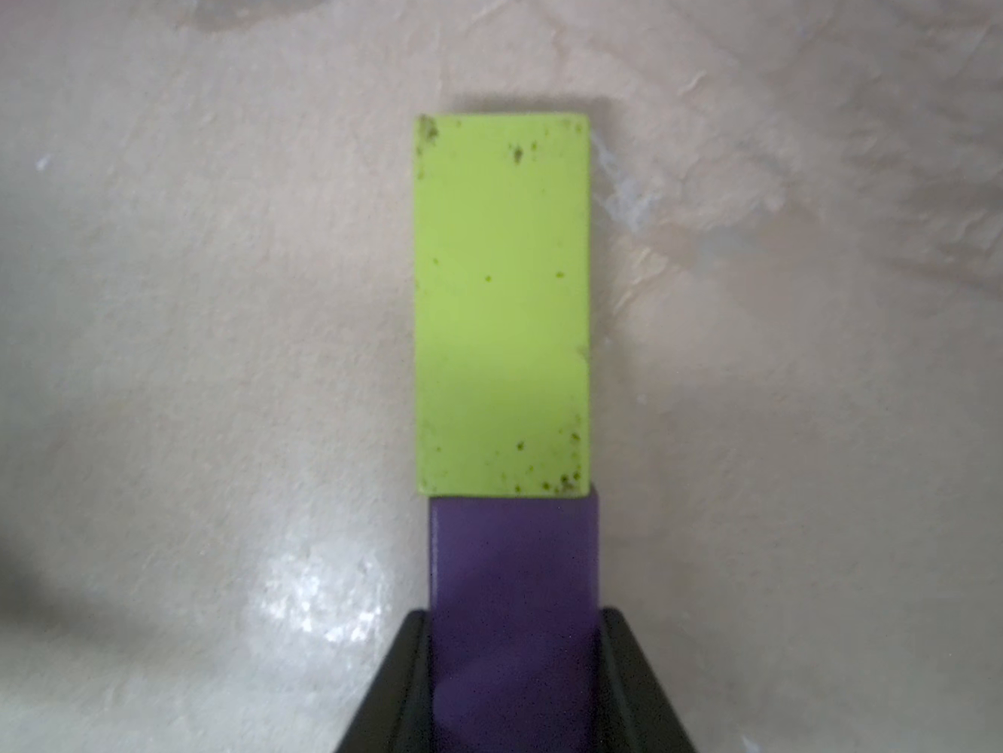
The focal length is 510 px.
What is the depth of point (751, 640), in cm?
10.3
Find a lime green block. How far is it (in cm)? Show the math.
Position in the image: (504, 197)
Endpoints: (416, 306), (588, 306)
Apparent span = 588 − 416 = 172 px
Real span ≈ 2.9 cm
Distance from the camera = focal length × real span / apparent span = 510 × 2.9 / 172 = 8.6 cm
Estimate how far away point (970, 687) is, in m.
0.103
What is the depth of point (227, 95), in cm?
10.2
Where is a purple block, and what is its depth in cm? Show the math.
Position in the image: (514, 549)
Endpoints: (431, 653), (595, 653)
Apparent span = 595 − 431 = 164 px
Real span ≈ 2.8 cm
Distance from the camera = focal length × real span / apparent span = 510 × 2.8 / 164 = 8.7 cm
